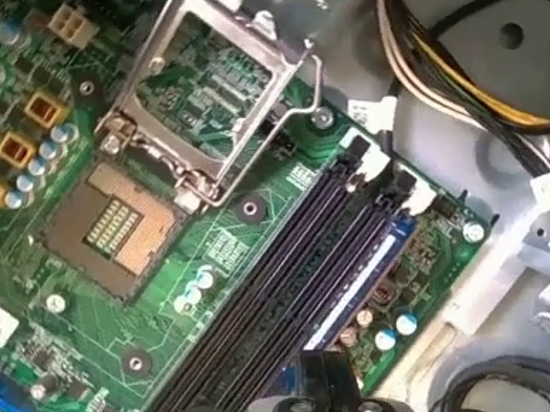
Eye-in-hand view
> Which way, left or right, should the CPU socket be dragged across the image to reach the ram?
right
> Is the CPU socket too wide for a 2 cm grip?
yep
